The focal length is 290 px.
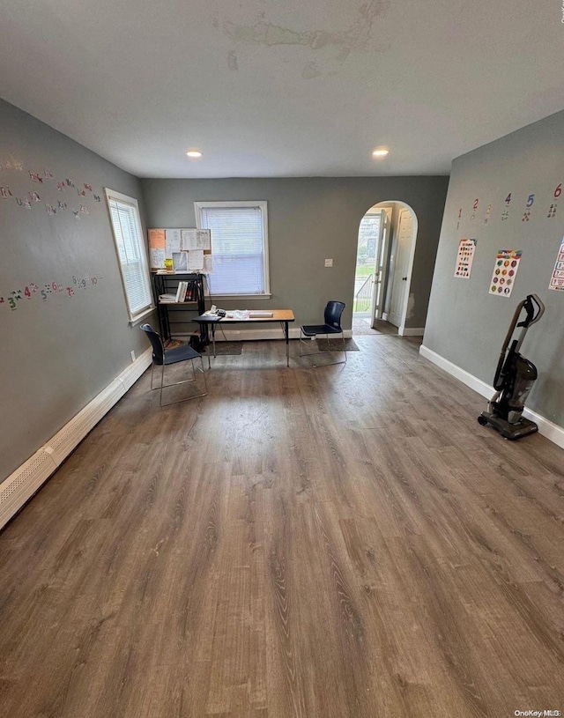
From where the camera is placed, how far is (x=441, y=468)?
212cm

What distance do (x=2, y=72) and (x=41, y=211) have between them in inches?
31.6

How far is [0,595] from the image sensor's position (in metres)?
1.37

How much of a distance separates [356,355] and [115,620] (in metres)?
3.80

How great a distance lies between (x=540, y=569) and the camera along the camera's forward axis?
144 cm

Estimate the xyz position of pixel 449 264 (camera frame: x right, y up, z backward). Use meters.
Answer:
(2.07, 1.16, -3.60)

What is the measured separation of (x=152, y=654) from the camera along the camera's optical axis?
3.82ft

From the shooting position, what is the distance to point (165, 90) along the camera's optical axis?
1826mm

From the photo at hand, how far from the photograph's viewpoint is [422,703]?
102 centimetres

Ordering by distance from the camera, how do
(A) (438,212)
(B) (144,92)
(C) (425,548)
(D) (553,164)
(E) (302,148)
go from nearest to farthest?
(C) (425,548) → (B) (144,92) → (D) (553,164) → (E) (302,148) → (A) (438,212)

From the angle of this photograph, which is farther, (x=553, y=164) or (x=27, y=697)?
(x=553, y=164)

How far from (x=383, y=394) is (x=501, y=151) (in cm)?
258

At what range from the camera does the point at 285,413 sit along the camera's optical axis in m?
2.86

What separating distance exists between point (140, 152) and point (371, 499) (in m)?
3.85

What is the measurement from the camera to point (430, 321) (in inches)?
161

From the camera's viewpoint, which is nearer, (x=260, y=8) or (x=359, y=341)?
(x=260, y=8)

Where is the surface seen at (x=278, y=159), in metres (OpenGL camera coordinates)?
(-0.05, 2.30, -3.35)

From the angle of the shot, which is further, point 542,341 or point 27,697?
point 542,341

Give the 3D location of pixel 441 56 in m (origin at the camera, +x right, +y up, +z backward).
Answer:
(0.84, 1.59, -1.54)

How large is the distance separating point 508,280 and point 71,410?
4094mm

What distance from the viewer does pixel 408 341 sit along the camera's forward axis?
4.95 m

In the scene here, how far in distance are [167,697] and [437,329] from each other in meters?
4.14

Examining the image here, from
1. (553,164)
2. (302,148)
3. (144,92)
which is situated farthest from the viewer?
(302,148)
